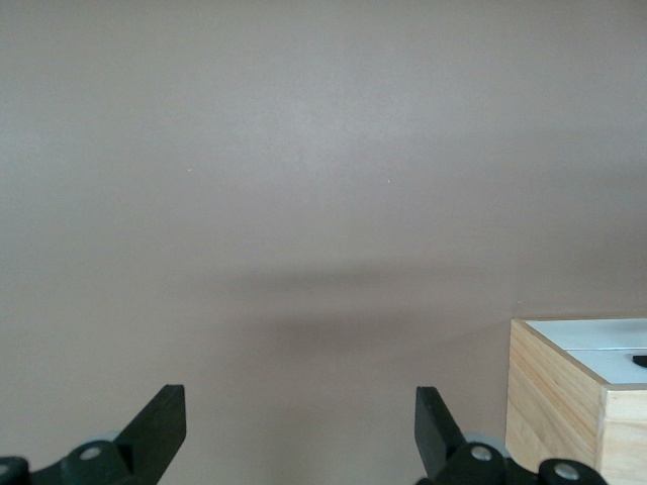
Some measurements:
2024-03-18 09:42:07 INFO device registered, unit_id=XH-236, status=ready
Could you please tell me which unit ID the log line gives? The unit ID is XH-236.
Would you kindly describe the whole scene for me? Two black gripper fingers reach in from the bottom edge, spread apart over a plain, slightly shiny grey-beige surface. At the lower right, part of a light wooden box is in view, with a pale interior and a small dark item or mark inside. The rest of the surface is mostly empty, with soft reflections and a few tiny specks.
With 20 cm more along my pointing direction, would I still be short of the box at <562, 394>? yes
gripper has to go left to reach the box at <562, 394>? no
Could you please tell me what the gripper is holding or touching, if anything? The gripper doesn't appear to be holding anything.
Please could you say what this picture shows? It shows an open black gripper in front of a plain grey-beige surface, with part of a light wooden box at the lower right.
